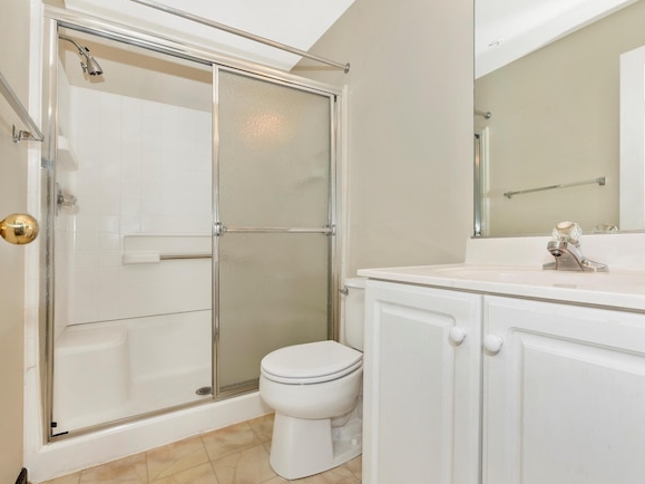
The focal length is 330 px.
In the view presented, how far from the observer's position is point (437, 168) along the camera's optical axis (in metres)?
1.44

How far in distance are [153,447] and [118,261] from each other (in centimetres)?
136

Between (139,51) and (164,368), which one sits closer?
(139,51)

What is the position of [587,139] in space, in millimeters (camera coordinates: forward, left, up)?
(1028, -838, 321)

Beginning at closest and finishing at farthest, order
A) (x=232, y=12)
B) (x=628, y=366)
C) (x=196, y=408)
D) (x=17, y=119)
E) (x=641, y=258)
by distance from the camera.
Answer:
(x=628, y=366) < (x=641, y=258) < (x=17, y=119) < (x=196, y=408) < (x=232, y=12)

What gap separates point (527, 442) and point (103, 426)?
167cm

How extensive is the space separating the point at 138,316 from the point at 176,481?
4.45 feet

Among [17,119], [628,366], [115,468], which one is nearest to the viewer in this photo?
[628,366]

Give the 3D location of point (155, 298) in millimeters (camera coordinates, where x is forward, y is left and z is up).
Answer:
(2437, 1249, -423)

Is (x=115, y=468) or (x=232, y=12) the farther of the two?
(x=232, y=12)

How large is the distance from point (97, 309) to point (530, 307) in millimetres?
2571

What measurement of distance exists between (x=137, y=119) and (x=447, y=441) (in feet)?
9.05

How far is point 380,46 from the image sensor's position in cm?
177

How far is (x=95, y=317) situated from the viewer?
7.35ft

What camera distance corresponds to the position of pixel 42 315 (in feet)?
4.41

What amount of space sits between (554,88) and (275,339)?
1.70 m

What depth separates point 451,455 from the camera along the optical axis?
76 cm

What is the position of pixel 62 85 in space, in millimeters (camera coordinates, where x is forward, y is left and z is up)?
(2002, 1578, 950)

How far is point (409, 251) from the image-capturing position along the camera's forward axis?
61.5 inches

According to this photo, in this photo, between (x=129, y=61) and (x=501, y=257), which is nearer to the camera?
(x=501, y=257)

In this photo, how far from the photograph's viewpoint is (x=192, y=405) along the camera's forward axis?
165 centimetres

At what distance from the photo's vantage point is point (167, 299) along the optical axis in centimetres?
247

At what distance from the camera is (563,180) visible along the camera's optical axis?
109 cm
